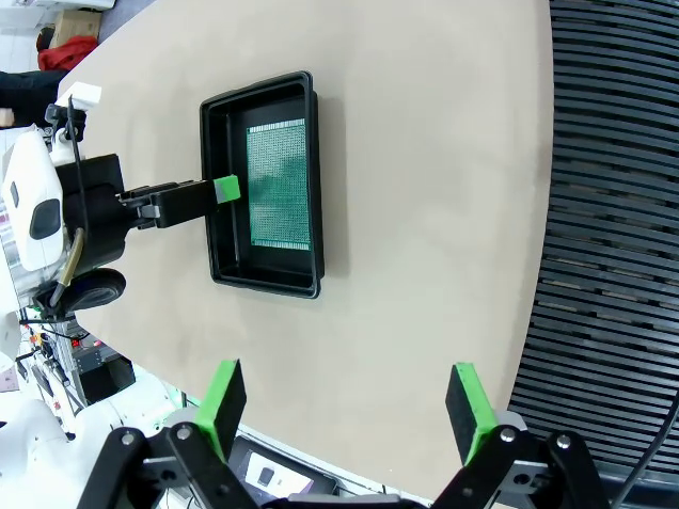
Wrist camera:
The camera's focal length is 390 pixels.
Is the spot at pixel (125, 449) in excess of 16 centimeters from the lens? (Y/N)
N
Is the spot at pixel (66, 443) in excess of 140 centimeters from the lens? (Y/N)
N
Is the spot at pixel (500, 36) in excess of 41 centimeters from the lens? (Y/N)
N
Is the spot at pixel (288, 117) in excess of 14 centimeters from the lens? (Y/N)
Y
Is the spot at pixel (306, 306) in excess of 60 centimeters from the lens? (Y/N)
N
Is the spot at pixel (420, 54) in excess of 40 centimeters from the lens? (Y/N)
N
